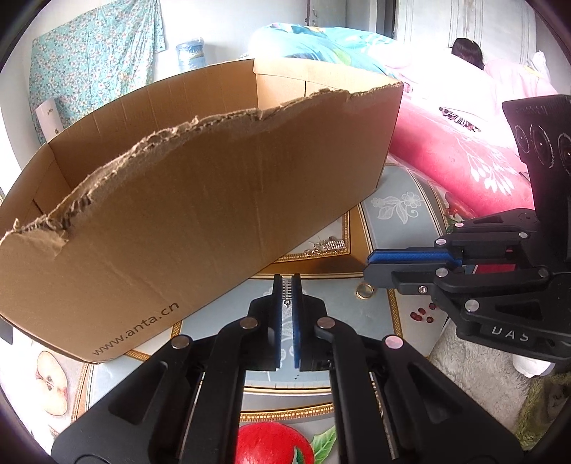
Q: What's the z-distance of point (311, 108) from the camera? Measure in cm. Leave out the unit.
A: 8.7
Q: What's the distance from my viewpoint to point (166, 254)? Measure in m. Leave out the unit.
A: 0.086
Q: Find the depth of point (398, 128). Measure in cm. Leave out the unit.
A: 28.8
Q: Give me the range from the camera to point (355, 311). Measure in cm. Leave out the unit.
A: 13.2
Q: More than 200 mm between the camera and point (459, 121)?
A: yes
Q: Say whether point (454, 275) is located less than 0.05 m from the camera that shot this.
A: no
